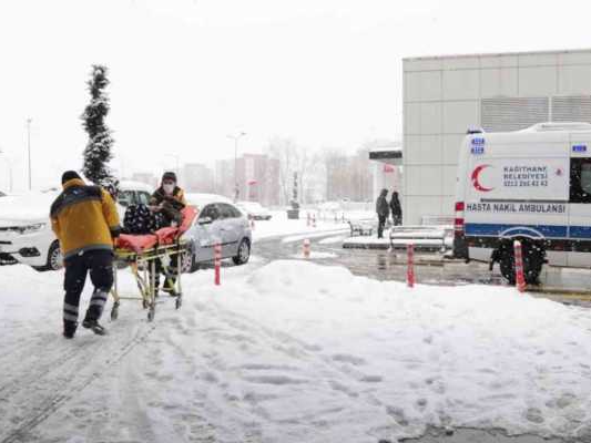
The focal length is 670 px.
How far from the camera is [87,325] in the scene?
707 cm

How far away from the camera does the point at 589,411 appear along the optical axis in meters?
4.63

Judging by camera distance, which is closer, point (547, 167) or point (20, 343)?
point (20, 343)

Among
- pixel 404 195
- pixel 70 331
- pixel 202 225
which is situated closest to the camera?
pixel 70 331

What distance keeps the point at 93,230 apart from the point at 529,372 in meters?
4.46

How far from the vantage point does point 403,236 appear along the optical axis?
65.6ft

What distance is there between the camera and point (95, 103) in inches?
856

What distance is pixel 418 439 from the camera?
4151 millimetres

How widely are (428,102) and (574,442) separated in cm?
2112

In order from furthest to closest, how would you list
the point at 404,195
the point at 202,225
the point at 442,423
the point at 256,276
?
1. the point at 404,195
2. the point at 202,225
3. the point at 256,276
4. the point at 442,423

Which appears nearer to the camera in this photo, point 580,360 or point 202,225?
point 580,360

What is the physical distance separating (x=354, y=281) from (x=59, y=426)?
247 inches

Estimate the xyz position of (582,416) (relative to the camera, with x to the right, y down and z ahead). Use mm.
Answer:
(1962, 1337, 4530)

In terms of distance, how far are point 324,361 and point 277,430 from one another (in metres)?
1.76

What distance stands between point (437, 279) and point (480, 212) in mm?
1961

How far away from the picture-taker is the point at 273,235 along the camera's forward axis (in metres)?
29.5

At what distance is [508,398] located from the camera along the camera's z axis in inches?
194

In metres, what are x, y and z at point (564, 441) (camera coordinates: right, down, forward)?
(1.67, 1.37, 4.12)

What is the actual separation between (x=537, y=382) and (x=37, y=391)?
3.91 m

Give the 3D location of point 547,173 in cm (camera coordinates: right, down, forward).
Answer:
(420, -80, 1107)

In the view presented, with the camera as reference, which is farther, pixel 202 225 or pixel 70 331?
pixel 202 225

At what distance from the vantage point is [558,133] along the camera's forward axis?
36.4 ft

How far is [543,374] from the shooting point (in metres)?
5.53
